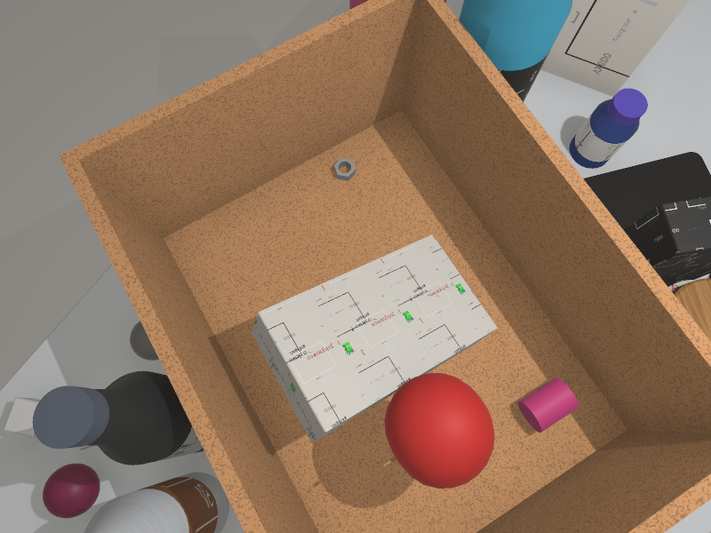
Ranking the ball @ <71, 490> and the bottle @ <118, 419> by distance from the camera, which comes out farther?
The ball.
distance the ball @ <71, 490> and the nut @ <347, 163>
37.9 centimeters.
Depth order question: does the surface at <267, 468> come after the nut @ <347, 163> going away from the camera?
No.
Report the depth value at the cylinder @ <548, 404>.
45.4 centimeters.
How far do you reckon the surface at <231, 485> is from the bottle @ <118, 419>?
7.5 centimeters.
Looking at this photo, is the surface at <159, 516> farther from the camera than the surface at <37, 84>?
No.
